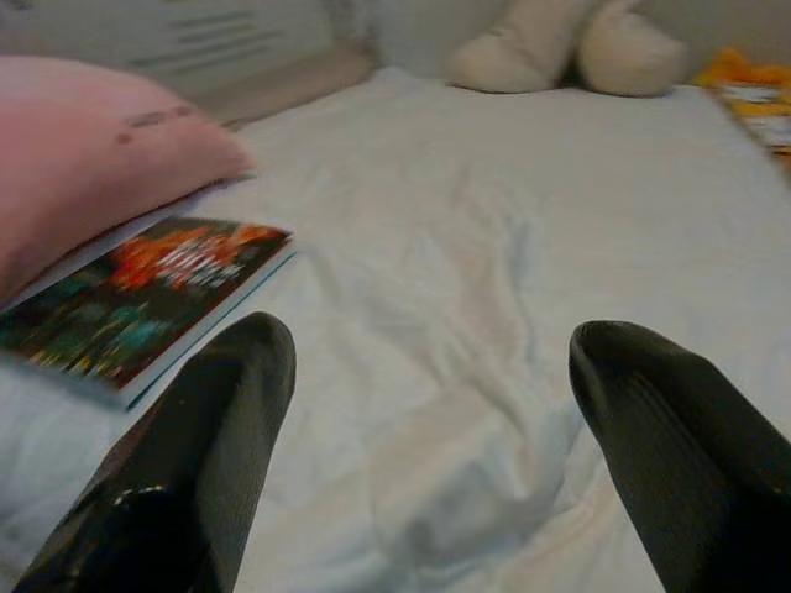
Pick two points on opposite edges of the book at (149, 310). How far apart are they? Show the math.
Actual span ≈ 21.2 cm
Edges: (46, 371), (285, 231)
Span in pixels = √((285 - 46)² + (371 - 231)²) = 277 px
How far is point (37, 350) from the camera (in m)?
0.328
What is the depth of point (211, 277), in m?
0.393
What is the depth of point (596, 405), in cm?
9.2
